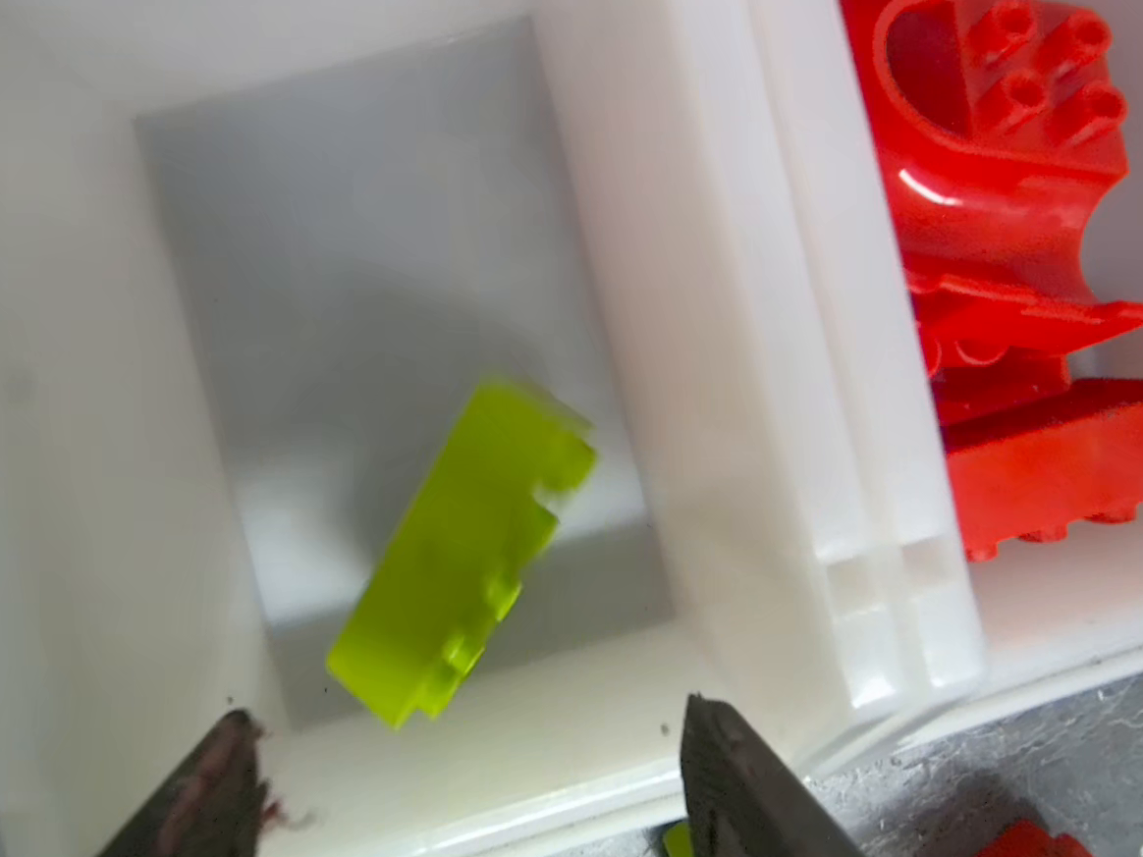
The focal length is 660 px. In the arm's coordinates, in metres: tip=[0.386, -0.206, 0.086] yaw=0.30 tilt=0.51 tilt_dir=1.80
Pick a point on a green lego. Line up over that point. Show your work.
Green lego: pixel (475, 531)
Spot straight below the gripper: (472, 673)
Gap right in the image: about 0.000 m
Gap up in the image: about 0.025 m
Image right, in the arm's axes = (cos(yaw), sin(yaw)) = (cos(0.30), sin(0.30)) = (0.955, 0.296)
Image up, in the arm's axes = (-sin(yaw), cos(yaw)) = (-0.296, 0.955)
Move = gap right * image right + gap up * image up = 0.000 * (0.955, 0.296) + 0.025 * (-0.296, 0.955) = (-0.007, 0.024) m
New position = tip + move = (0.386, -0.206) + (-0.007, 0.024) = (0.379, -0.182) m
Distance to move = sqrt((-0.007)^2 + 0.024^2) = 0.025 m
Lined up before moving (within 0.02 m)? 0.025 >= 0.02, so no
